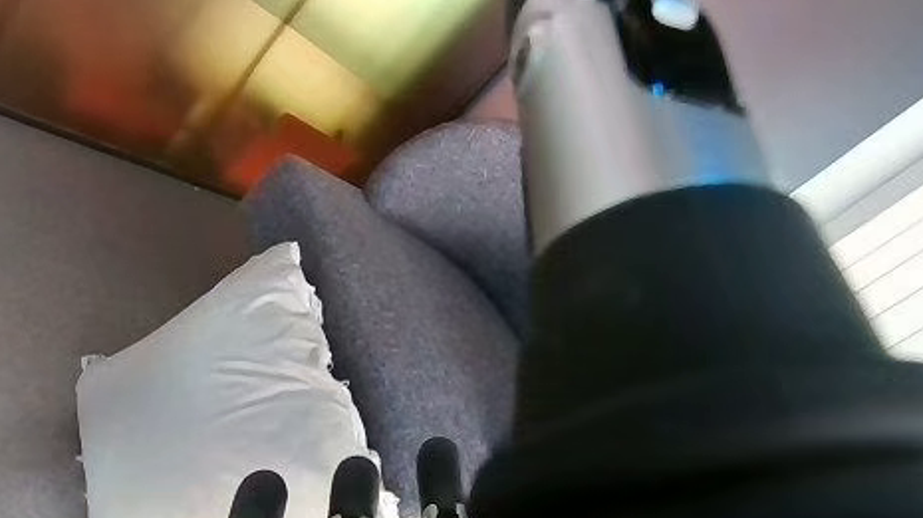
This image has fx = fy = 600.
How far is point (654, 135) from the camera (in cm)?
6.3
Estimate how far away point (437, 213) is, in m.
1.101
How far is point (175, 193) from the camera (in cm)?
132.7
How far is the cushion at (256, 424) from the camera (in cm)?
69.8
